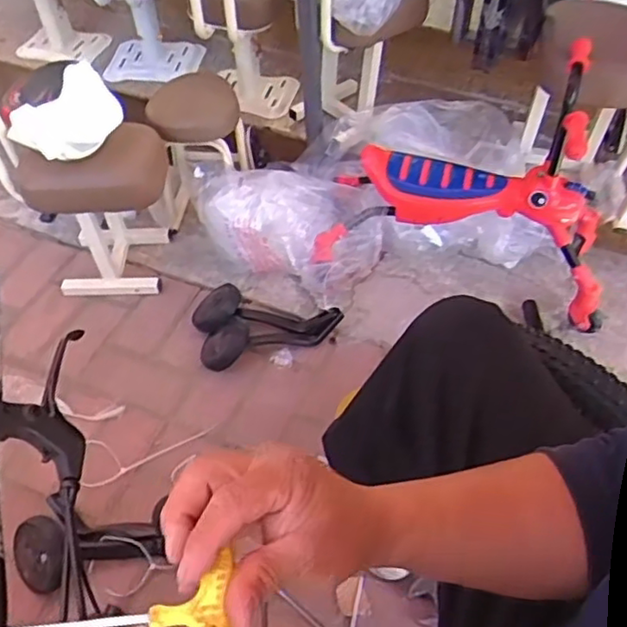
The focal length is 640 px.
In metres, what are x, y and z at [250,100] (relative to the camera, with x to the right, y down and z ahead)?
(-0.162, -0.544, 1.638)

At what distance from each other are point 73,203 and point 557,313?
3.079 feet

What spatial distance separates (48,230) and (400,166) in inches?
32.02

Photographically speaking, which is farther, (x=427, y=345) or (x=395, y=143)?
(x=395, y=143)

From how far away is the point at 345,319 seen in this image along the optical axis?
4.185 feet

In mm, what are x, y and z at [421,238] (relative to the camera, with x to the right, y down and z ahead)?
(223, -154, 1319)

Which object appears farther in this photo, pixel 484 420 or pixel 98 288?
pixel 98 288

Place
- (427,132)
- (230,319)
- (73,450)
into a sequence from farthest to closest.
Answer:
(427,132), (230,319), (73,450)

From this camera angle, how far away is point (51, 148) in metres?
1.070

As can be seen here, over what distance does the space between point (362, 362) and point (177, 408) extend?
0.357 metres

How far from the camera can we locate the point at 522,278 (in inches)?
52.39

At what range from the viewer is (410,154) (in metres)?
1.263

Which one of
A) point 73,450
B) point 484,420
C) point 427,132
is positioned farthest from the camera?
point 427,132

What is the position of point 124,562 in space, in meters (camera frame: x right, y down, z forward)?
(-0.285, 0.377, 0.969)

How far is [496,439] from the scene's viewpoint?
0.634 metres

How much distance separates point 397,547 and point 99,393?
0.884m

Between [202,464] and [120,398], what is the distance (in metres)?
0.837

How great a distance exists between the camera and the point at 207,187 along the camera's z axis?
1294 millimetres

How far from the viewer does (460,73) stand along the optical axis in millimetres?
1539

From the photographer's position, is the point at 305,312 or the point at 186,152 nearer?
the point at 305,312

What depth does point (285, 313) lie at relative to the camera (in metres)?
1.307

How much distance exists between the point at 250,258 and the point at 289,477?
3.078 feet

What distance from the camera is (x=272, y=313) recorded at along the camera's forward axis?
1302 millimetres
